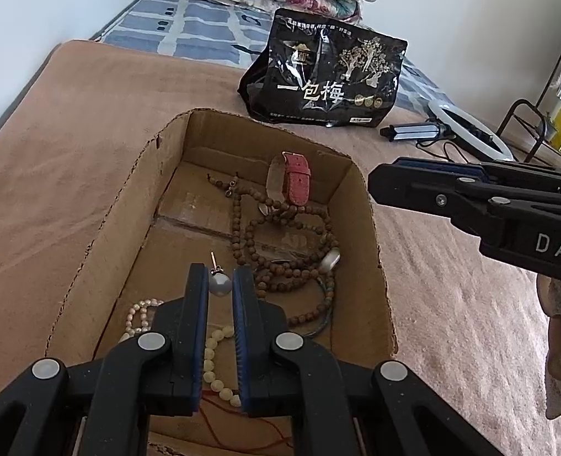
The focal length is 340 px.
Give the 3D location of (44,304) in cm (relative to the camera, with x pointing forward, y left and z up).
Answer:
(18.3, 15.2, -5.6)

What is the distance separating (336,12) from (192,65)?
81.3 cm

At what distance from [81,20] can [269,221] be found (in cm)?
51.8

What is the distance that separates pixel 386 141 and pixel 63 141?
452mm

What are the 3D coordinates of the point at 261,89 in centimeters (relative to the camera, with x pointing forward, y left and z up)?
(39.5, 2.0, 17.0)

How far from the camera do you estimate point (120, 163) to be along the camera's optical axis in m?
0.291

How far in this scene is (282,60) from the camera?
14.92 inches

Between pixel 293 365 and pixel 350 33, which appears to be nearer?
pixel 293 365

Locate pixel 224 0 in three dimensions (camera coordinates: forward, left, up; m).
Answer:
(0.899, 0.153, 0.721)

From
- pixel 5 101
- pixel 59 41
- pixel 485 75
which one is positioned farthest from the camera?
pixel 485 75

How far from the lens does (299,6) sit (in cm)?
97.4

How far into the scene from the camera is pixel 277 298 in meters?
0.254

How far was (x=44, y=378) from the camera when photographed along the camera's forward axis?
58 mm

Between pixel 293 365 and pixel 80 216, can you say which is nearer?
pixel 293 365

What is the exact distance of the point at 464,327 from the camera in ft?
0.986

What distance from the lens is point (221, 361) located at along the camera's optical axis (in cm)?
20.4

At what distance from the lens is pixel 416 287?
0.316m

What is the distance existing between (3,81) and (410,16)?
72.48 inches

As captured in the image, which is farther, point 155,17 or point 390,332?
point 155,17

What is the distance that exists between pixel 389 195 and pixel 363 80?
37.1 cm

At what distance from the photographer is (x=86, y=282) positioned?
15.6cm

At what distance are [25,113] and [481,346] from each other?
0.550 metres

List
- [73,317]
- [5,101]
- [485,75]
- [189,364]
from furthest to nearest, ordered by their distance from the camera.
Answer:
[485,75]
[5,101]
[73,317]
[189,364]
